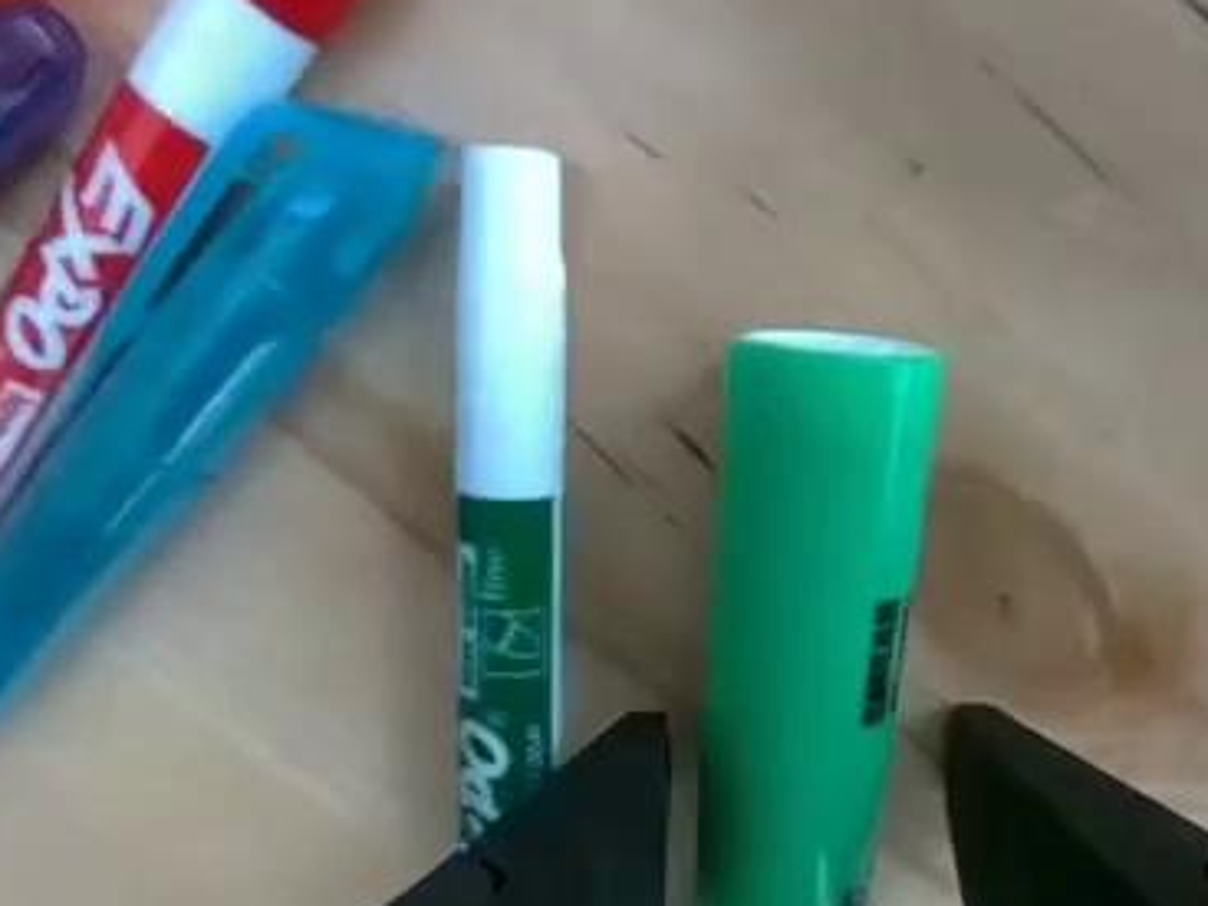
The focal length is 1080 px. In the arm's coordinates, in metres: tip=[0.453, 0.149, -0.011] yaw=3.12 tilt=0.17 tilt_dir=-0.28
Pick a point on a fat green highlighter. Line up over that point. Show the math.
Fat green highlighter: pixel (804, 700)
Where the gripper would land: (809, 754)
Error right in the picture ≈ 0.001 m
Error up in the picture ≈ 0.013 m
Picture right, in the arm's axes = (cos(yaw), sin(yaw)) = (cos(3.12), sin(3.12)) = (-1.000, 0.022)
Picture up, in the arm's axes = (-sin(yaw), cos(yaw)) = (-0.022, -1.000)
Move = error right × picture right + error up × picture up = 0.001 × (-1.000, 0.022) + 0.013 × (-0.022, -1.000) = (-0.001, -0.013) m
New position = tip + move = (0.453, 0.149) + (-0.001, -0.013) = (0.452, 0.136) m
Length of the move = √((-0.001)² + (-0.013)²) = 0.013 m
Already lined up (within 0.02 m)? 0.013 < 0.02, so yes
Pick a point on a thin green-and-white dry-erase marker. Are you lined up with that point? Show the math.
Thin green-and-white dry-erase marker: pixel (508, 469)
Where the gripper would land: (809, 754)
Error right in the picture ≈ -0.027 m
Error up in the picture ≈ 0.031 m
Picture right, in the arm's axes = (cos(yaw), sin(yaw)) = (cos(3.12), sin(3.12)) = (-1.000, 0.022)
Picture up, in the arm's axes = (-sin(yaw), cos(yaw)) = (-0.022, -1.000)
Move = error right × picture right + error up × picture up = -0.027 × (-1.000, 0.022) + 0.031 × (-0.022, -1.000) = (0.026, -0.032) m
New position = tip + move = (0.453, 0.149) + (0.026, -0.032) = (0.479, 0.117) m
Length of the move = √(0.026² + (-0.032)²) = 0.041 m
Lined up (within 0.02 m)? 0.041 ≥ 0.02, so no
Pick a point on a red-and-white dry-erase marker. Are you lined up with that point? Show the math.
Red-and-white dry-erase marker: pixel (37, 321)
Where the gripper would land: (809, 754)
Error right in the picture ≈ -0.065 m
Error up in the picture ≈ 0.045 m
Picture right, in the arm's axes = (cos(yaw), sin(yaw)) = (cos(3.12), sin(3.12)) = (-1.000, 0.022)
Picture up, in the arm's axes = (-sin(yaw), cos(yaw)) = (-0.022, -1.000)
Move = error right × picture right + error up × picture up = -0.065 × (-1.000, 0.022) + 0.045 × (-0.022, -1.000) = (0.064, -0.046) m
New position = tip + move = (0.453, 0.149) + (0.064, -0.046) = (0.517, 0.103) m
Length of the move = √(0.064² + (-0.046)²) = 0.079 m
Lined up (within 0.02 m)? 0.079 ≥ 0.02, so no
